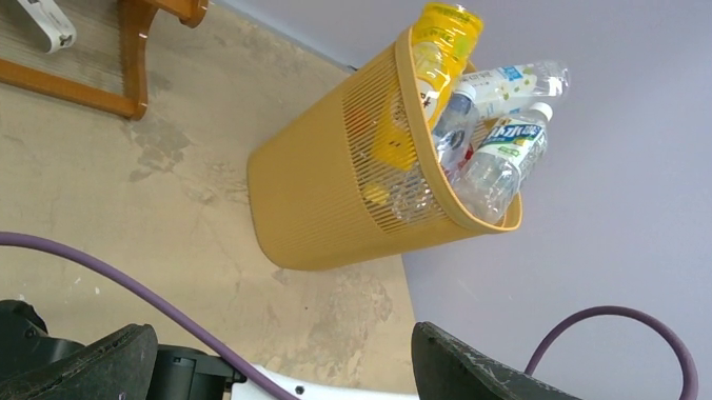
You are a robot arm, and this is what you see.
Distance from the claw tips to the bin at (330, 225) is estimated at 427 mm.
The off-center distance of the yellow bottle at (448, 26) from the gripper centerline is 154 mm right.
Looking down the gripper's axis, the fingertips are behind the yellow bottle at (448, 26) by 400 mm.
